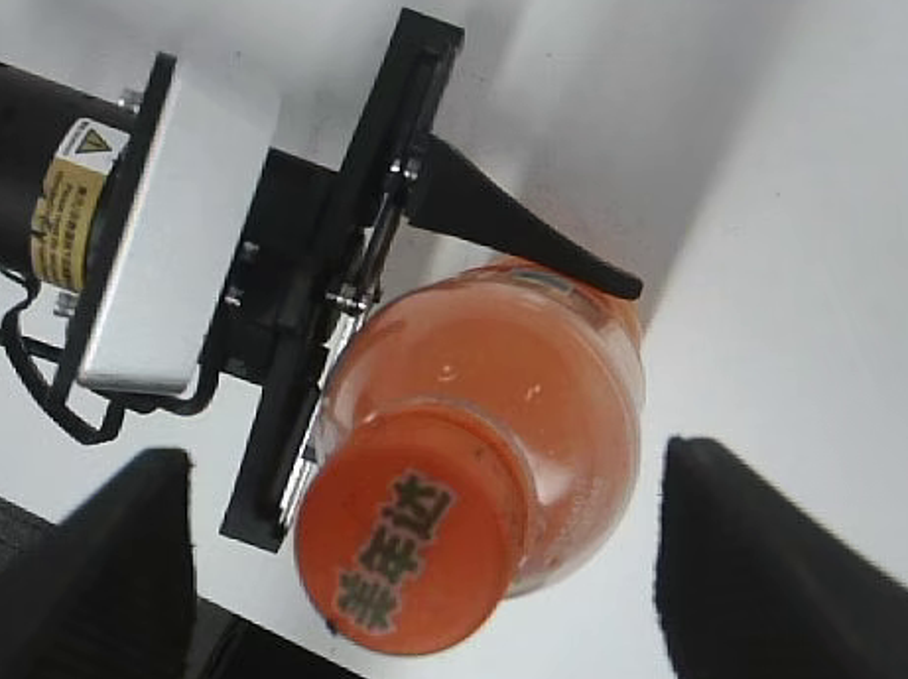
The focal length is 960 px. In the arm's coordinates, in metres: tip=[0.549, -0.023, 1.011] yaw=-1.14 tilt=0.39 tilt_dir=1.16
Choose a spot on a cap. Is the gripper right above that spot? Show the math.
Cap: pixel (410, 554)
Going straight down, the gripper lands at: (428, 519)
Offset right in the image ≈ -0.002 m
Offset up in the image ≈ -0.005 m
Image right, in the arm's axes = (cos(yaw), sin(yaw)) = (cos(-1.14), sin(-1.14)) = (0.418, -0.909)
Image up, in the arm's axes = (-sin(yaw), cos(yaw)) = (0.909, 0.418)
Move = offset right × image right + offset up × image up = -0.002 × (0.418, -0.909) + (-0.005) × (0.909, 0.418) = (-0.005, 0.000) m
New position = tip + move = (0.549, -0.023) + (-0.005, 0.000) = (0.544, -0.023) m
Distance to move = √((-0.005)² + 0.000²) = 0.005 m
Lined up (within 0.02 m)? 0.005 < 0.02, so yes
